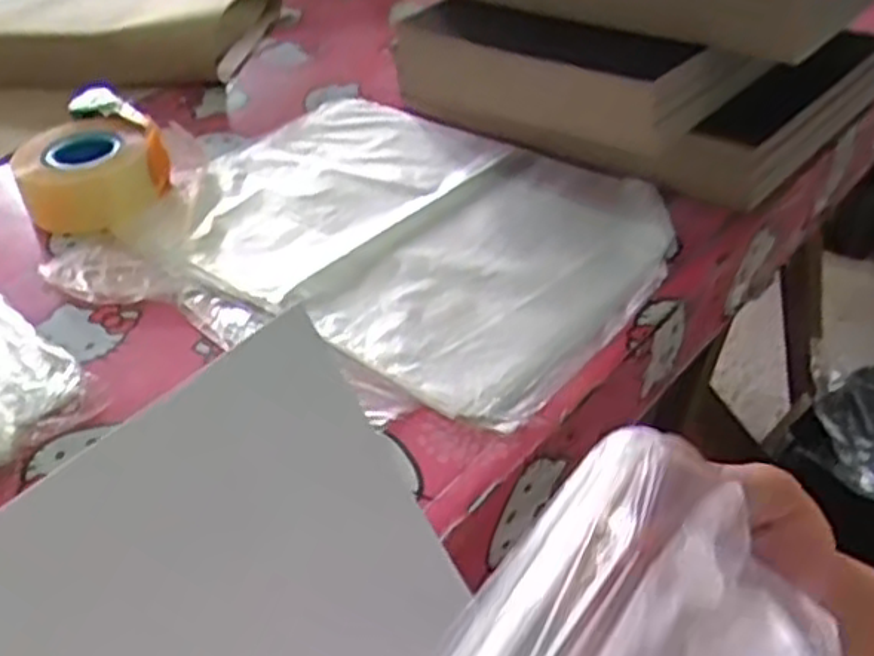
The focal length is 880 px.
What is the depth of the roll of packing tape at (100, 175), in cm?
79.7
